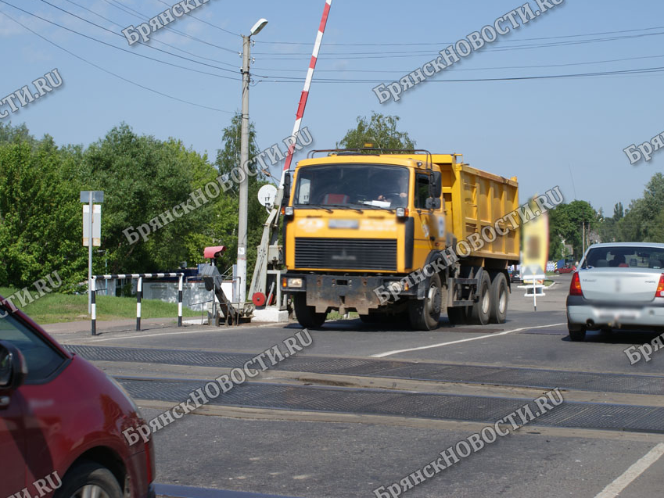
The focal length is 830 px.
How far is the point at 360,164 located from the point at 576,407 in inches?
340

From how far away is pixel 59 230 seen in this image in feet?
149

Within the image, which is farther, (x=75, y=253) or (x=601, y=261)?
(x=75, y=253)

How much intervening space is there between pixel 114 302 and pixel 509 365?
52.7ft

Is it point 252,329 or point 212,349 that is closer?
point 212,349

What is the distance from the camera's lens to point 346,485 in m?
5.44

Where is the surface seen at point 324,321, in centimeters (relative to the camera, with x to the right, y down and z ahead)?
(-17, 173, 1978)

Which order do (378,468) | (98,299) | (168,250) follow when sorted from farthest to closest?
(168,250), (98,299), (378,468)

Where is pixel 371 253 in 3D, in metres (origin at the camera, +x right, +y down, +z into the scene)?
(0.75, 0.09, 15.65)

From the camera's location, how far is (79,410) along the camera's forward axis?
11.6ft

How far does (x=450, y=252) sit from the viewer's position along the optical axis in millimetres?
17210

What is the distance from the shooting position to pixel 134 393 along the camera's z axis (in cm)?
877

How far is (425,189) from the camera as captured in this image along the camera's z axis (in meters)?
16.1

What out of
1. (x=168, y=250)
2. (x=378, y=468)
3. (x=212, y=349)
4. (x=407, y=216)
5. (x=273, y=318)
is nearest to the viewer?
(x=378, y=468)

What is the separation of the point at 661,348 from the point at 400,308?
5.10 meters

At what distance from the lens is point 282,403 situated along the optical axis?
836 centimetres

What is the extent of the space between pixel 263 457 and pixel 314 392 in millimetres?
2821

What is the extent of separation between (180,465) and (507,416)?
3.25m

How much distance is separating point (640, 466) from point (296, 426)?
2.86 meters

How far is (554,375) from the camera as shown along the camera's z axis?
10.4m

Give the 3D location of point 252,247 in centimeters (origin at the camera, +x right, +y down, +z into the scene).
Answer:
(-758, -15, 7908)

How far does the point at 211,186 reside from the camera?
80.2ft

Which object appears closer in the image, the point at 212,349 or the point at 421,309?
the point at 212,349
